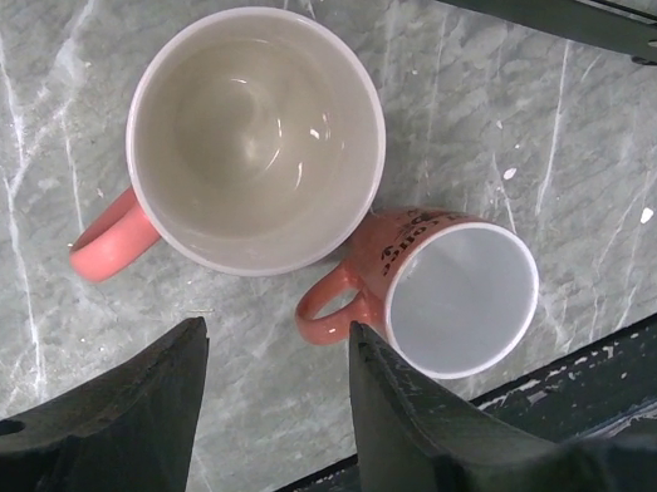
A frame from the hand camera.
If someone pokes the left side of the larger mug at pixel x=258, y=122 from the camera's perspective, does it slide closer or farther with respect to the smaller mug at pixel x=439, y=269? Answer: closer
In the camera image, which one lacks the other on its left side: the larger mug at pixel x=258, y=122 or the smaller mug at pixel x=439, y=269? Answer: the larger mug
